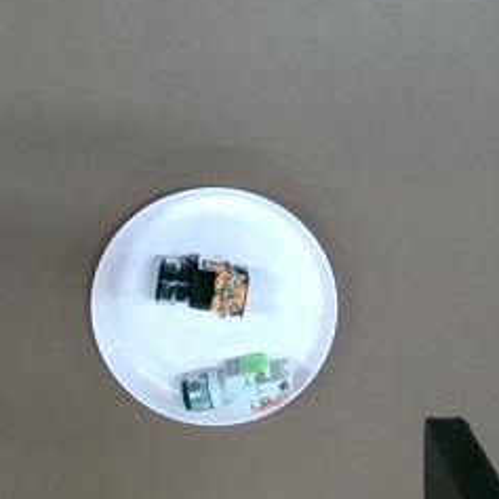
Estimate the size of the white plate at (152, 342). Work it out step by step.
True size ≈ 18.4 cm
Edges: (91, 306), (335, 306)
Size in the image = 335 - 91 = 244 px
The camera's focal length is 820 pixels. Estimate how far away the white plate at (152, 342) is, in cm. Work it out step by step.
Distance = focal length * true size / size in the image = 820 * 18.4 / 244 = 61.8 cm
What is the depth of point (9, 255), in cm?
62.3
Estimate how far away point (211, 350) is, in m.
0.628
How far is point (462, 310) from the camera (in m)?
0.629
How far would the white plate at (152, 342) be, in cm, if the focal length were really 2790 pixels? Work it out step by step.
Distance = focal length * true size / size in the image = 2790 * 18.4 / 244 = 210.4 cm
